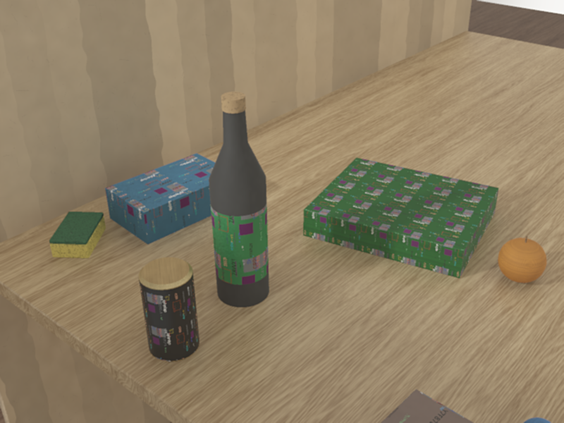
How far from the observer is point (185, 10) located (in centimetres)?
126.1

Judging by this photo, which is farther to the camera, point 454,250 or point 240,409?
point 454,250

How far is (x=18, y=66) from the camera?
3.429 ft

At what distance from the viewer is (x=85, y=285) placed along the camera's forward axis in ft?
3.33

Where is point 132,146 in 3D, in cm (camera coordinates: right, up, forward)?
(-27.8, 12.0, 126.9)

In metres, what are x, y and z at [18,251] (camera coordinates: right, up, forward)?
(-0.423, -0.064, 1.097)

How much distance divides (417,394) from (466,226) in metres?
0.38

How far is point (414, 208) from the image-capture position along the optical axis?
1.10 m

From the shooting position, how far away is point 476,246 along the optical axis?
1.08 meters

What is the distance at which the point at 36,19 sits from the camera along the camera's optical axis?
1042 millimetres

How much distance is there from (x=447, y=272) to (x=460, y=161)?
40.2cm

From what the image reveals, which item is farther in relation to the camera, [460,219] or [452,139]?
[452,139]

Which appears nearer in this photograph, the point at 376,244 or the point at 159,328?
the point at 159,328

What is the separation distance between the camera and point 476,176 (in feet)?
4.27

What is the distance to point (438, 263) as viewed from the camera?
1023 millimetres

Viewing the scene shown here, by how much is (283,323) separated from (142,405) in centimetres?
73.6

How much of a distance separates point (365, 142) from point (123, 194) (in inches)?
21.76
